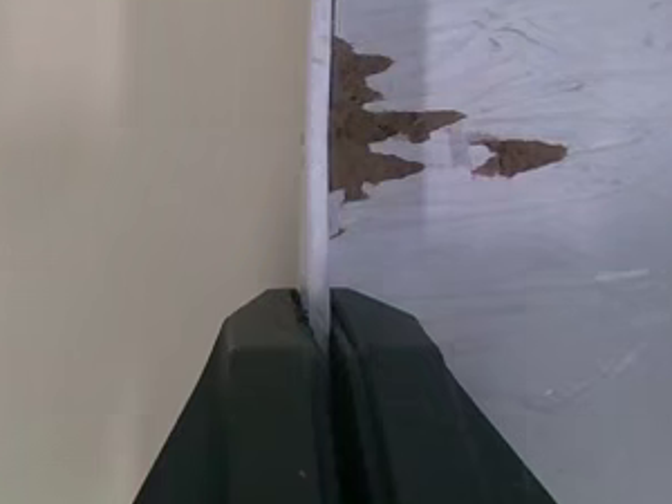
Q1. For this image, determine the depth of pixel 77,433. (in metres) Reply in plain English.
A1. The depth of pixel 77,433 is 0.121 metres.

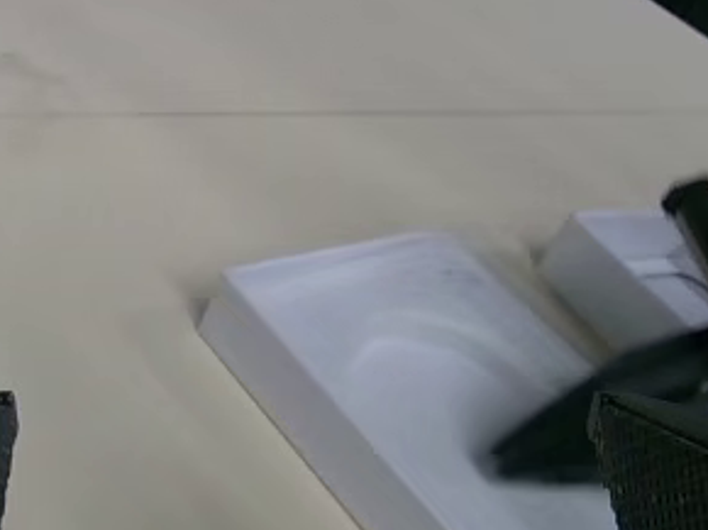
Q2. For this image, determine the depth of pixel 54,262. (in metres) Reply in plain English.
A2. The depth of pixel 54,262 is 0.244 metres.

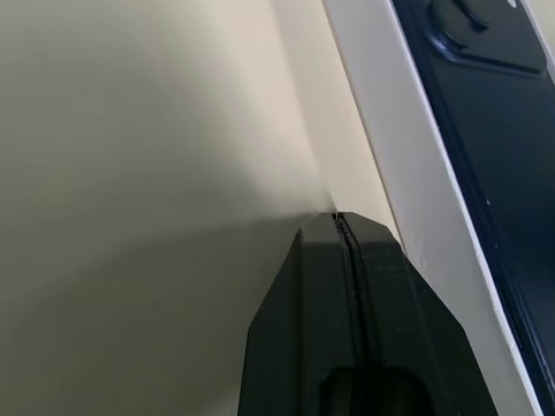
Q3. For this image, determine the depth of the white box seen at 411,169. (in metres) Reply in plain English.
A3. The depth of the white box seen at 411,169 is 0.117 metres.

